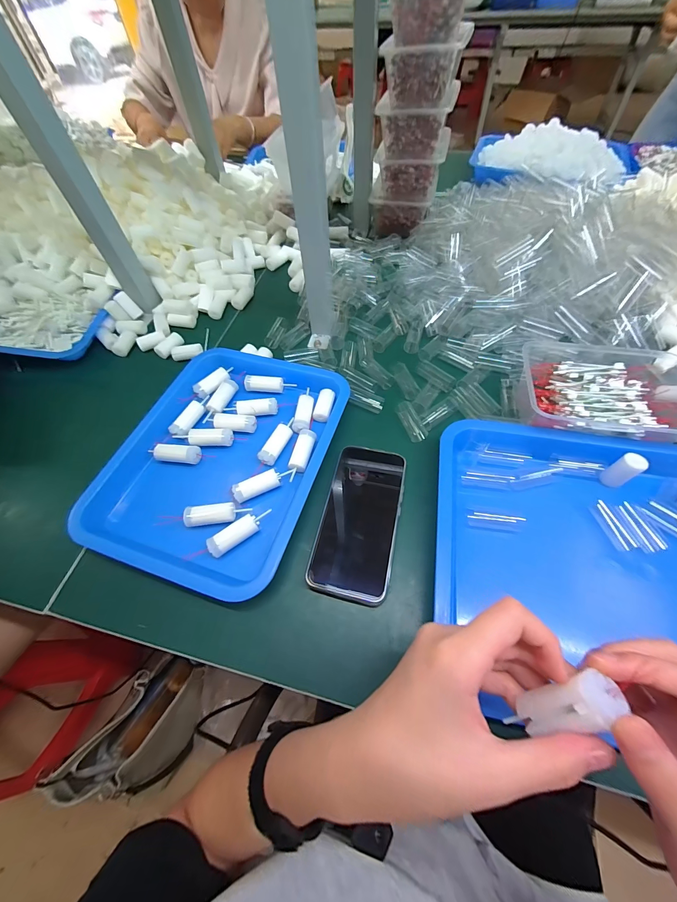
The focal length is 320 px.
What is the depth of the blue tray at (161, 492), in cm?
36.6
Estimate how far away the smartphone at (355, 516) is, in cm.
32.5
